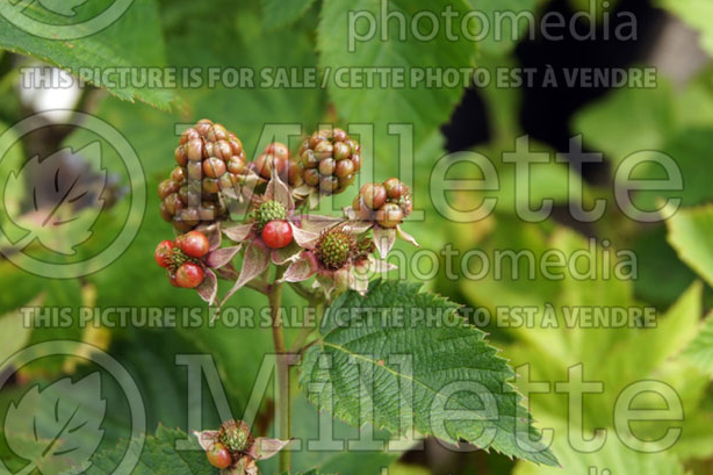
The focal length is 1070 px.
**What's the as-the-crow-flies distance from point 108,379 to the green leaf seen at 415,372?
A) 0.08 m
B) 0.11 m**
B

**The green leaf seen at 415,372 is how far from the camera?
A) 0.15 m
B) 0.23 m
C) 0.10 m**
B

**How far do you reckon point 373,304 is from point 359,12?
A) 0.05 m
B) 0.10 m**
B

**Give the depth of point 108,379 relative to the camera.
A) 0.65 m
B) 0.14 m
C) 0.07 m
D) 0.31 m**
D

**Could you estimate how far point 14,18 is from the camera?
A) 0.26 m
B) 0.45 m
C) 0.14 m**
A

